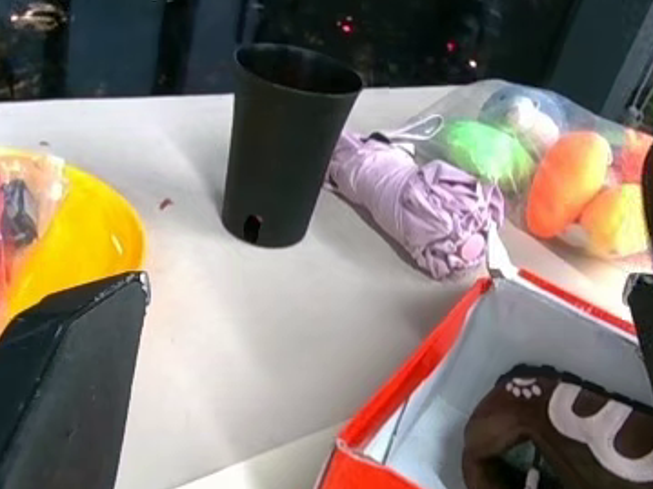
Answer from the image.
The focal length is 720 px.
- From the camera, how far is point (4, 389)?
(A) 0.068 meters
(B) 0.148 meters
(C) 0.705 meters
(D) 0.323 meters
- (A) 0.068 meters
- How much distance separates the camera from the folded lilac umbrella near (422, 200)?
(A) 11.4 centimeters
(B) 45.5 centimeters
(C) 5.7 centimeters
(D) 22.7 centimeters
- (B) 45.5 centimeters
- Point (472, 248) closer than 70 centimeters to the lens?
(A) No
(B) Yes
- (B) Yes
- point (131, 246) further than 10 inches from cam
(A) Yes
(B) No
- (A) Yes
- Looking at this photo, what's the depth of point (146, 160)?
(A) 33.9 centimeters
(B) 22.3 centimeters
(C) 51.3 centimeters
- (C) 51.3 centimeters
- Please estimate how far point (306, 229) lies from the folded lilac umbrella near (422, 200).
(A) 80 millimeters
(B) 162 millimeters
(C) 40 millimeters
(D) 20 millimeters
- (A) 80 millimeters
